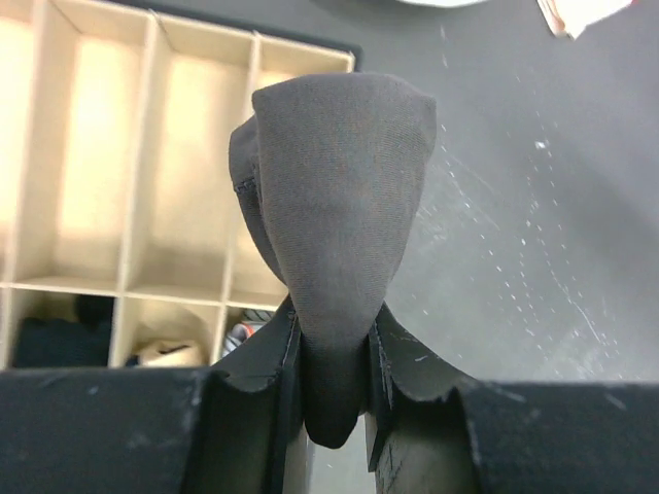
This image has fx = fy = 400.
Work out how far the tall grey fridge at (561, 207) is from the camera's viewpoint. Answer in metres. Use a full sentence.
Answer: I don't see any tall grey fridge in this image.
Compute the depth difference, the spot at (562, 254) minus the wooden divider box at (145, 153). Answer in metres. Tell me briefly.
Answer: 0.096 metres farther.
